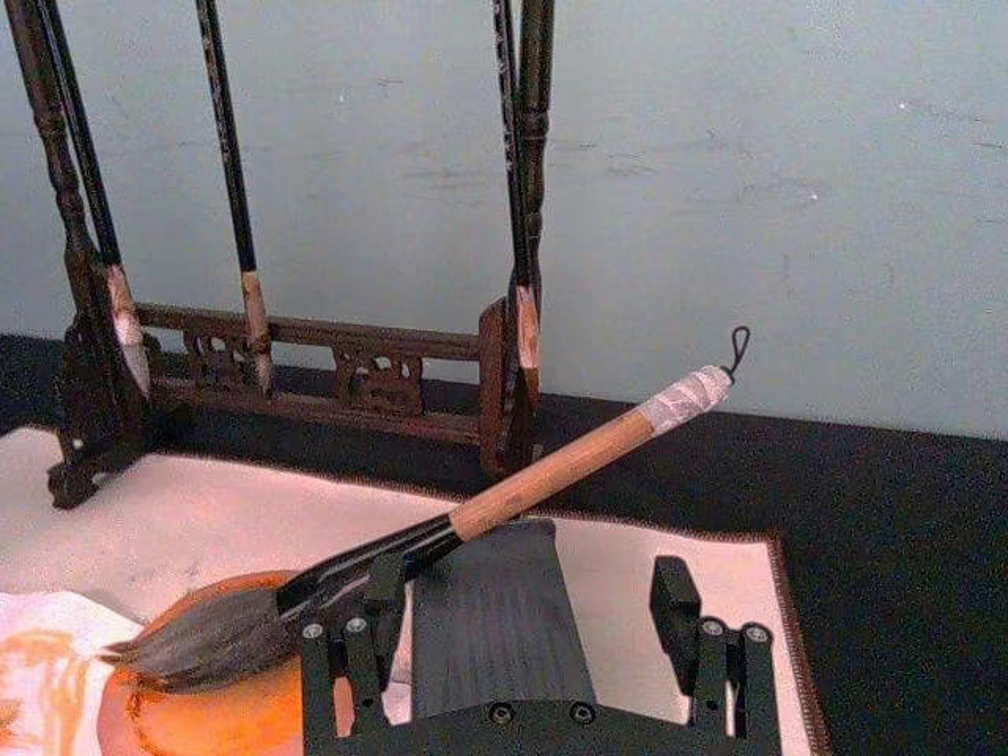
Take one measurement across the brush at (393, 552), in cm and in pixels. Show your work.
Physical size ≈ 24.6 cm
Endpoints: (140, 681), (733, 382)
Size in the image = √((733 − 140)² + (681 − 382)²) = 664 px
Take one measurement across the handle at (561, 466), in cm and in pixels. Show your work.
Physical size ≈ 11.6 cm
Endpoints: (454, 526), (729, 375)
Size in the image = √((729 − 454)² + (526 − 375)²) = 314 px
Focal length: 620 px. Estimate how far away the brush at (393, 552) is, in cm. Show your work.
Distance from the camera = focal length × physical size ÷ size in the image = 620 × 24.6 ÷ 664 = 23.0 cm
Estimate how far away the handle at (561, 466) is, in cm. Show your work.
Distance from the camera = focal length × physical size ÷ size in the image = 620 × 11.6 ÷ 314 = 22.9 cm
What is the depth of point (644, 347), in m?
0.450
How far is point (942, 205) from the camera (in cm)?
36.9
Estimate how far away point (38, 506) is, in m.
0.357
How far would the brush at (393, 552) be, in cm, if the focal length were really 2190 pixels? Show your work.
Distance from the camera = focal length × physical size ÷ size in the image = 2190 × 24.6 ÷ 664 = 81.1 cm
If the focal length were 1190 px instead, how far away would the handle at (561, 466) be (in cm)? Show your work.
Distance from the camera = focal length × physical size ÷ size in the image = 1190 × 11.6 ÷ 314 = 44.0 cm
